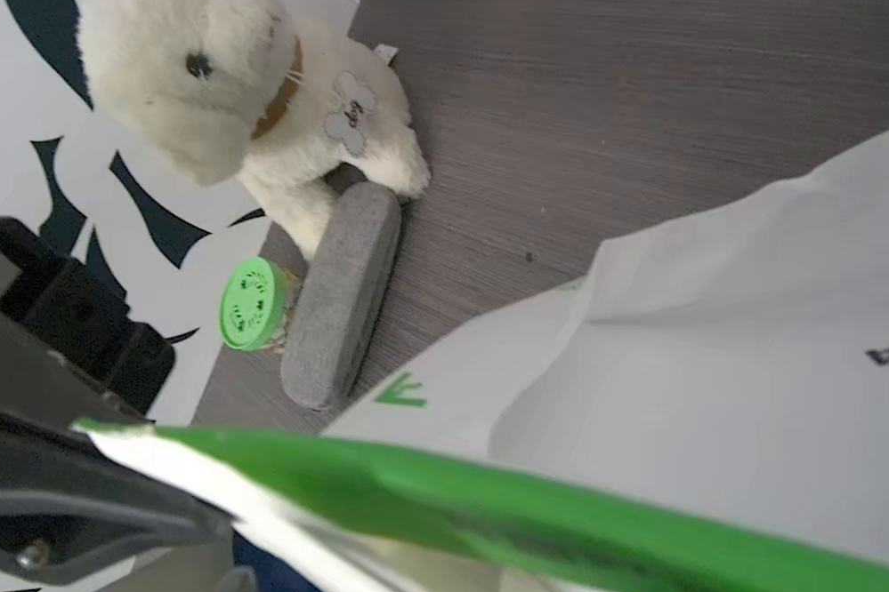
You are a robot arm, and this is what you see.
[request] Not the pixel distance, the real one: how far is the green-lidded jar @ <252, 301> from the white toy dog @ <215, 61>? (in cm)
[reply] They're about 18.4 centimeters apart.
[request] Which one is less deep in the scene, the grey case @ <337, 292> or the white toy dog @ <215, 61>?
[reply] It looks like the white toy dog is nearer.
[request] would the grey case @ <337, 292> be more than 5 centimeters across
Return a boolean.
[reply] true
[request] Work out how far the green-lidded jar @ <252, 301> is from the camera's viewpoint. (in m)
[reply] The depth is 0.454 meters.
